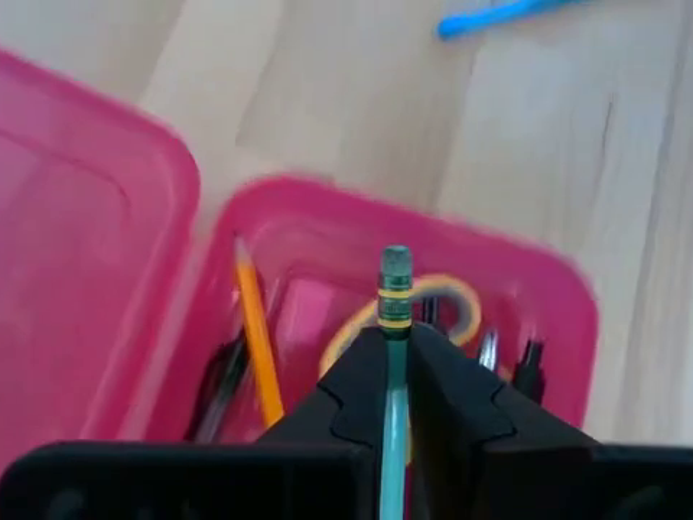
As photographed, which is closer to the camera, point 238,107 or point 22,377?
point 22,377

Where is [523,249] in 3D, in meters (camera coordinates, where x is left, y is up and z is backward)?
(-0.068, 0.004, -0.183)

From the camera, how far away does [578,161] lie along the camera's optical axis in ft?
0.711

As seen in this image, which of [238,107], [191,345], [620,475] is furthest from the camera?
[238,107]

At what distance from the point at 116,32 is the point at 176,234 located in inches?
4.15

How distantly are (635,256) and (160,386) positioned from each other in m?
0.205

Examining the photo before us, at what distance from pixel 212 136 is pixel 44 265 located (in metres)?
0.088

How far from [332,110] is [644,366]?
17.4 cm

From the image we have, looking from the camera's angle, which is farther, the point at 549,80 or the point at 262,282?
the point at 549,80

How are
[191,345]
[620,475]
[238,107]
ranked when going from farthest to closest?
[238,107], [191,345], [620,475]

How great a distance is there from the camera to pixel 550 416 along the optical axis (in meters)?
0.065

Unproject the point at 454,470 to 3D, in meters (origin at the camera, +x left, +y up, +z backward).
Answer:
(-0.014, -0.028, -0.062)

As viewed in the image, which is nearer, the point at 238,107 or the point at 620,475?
the point at 620,475

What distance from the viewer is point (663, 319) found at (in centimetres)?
20.3

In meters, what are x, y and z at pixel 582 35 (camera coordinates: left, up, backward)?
(-0.116, 0.110, -0.232)

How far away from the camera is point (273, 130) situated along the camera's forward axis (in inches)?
8.19

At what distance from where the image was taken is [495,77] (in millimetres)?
223

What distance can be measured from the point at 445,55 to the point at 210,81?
0.111 meters

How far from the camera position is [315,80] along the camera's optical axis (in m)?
0.215

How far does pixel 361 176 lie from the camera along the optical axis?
206mm

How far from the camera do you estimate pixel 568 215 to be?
8.27 inches

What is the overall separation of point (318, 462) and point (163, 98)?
0.688 ft

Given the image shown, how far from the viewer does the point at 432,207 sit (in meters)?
0.206
